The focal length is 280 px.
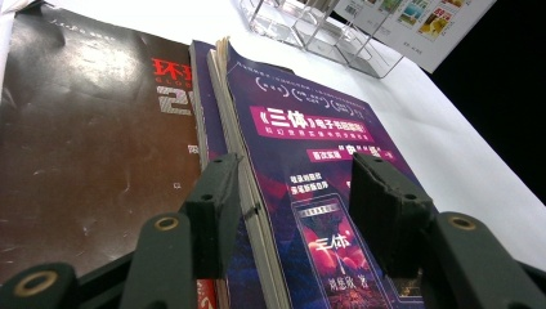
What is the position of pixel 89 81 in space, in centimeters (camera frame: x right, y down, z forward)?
(-9.8, -3.9, 14.8)

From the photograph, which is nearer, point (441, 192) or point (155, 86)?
point (155, 86)

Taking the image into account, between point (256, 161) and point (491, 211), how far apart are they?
33.0 cm

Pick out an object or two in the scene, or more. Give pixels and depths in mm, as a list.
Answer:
- dark brown magazine (90, 129): 131 mm
- purple magazine (303, 169): 168 mm

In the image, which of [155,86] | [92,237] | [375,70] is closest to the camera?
[92,237]

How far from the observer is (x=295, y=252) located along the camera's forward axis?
12.6 cm

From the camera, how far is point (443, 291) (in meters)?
0.06

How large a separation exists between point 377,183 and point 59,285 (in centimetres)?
7.7

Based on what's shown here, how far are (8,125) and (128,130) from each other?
0.04 m

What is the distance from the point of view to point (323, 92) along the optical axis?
10.11 inches

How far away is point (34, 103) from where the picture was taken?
0.12 m

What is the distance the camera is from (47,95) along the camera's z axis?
13.0 centimetres

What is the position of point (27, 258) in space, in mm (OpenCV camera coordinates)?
(-80, 34, 91)

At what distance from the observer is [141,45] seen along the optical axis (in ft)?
0.62

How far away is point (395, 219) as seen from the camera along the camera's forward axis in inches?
2.84

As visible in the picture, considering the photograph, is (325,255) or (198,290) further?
(325,255)

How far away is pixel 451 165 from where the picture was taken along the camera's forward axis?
14.11 inches

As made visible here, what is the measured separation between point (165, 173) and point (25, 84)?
2.95 inches
